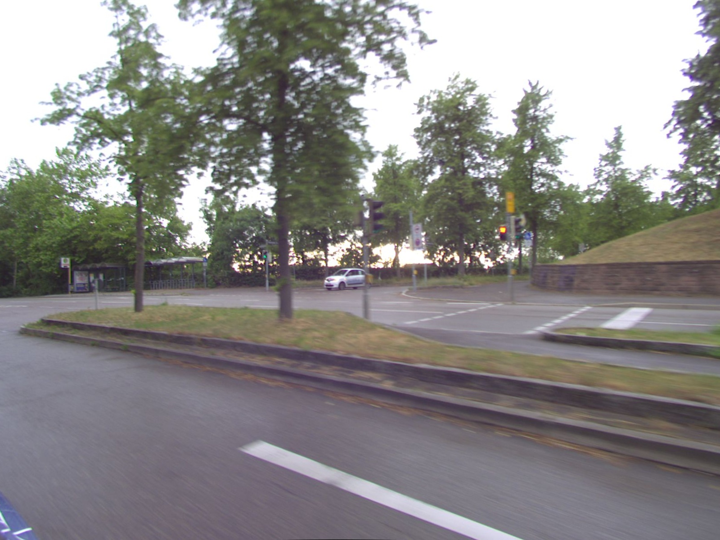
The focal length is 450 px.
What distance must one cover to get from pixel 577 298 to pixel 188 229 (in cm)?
3959

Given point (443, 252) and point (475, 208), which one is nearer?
point (475, 208)

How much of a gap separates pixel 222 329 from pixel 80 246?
4307 centimetres

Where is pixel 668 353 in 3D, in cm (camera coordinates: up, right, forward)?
(-113, 429, 642)

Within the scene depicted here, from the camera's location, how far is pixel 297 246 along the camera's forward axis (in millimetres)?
36570

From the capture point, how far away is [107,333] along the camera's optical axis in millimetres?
10441

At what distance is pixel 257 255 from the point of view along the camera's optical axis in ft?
130

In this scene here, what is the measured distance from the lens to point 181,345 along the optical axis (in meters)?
8.19

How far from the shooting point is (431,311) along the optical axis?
16.1 metres

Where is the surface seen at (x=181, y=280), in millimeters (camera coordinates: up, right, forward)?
(-937, -16851, 41631)

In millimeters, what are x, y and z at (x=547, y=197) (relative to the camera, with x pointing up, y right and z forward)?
(4886, 12985, 31719)

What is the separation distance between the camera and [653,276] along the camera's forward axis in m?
16.8

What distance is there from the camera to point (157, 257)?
43.9 meters

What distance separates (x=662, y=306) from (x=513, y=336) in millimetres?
6468

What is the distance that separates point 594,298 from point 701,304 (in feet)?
13.0

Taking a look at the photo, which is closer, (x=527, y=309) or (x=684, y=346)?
(x=684, y=346)

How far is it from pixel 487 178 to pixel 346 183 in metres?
23.9

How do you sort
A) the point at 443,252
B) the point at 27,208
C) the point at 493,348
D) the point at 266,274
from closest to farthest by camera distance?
the point at 493,348 → the point at 266,274 → the point at 27,208 → the point at 443,252

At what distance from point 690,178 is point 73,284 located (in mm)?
59699

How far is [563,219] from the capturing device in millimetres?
34548

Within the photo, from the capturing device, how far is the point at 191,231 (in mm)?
46919

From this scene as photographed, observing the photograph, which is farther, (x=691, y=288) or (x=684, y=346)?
(x=691, y=288)

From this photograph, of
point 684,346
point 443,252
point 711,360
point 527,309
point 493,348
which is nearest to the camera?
point 711,360
